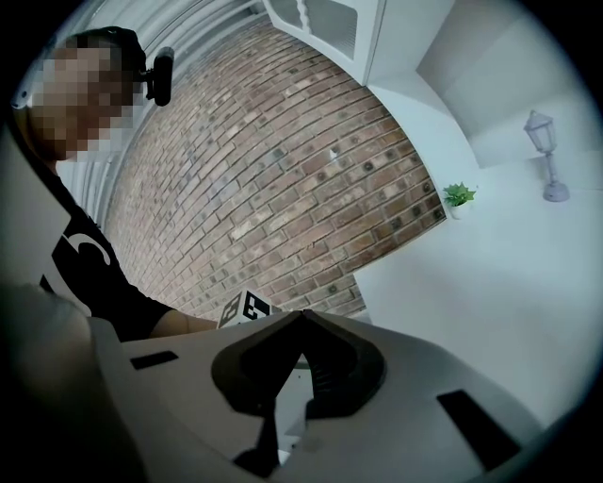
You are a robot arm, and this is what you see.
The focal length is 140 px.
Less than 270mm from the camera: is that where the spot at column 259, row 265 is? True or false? False
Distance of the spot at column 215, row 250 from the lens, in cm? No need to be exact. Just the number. 63
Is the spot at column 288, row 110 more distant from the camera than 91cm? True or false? False
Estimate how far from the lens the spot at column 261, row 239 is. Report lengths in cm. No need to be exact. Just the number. 58
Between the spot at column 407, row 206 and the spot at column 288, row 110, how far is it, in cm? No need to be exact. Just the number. 61
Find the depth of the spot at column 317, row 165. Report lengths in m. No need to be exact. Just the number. 0.50
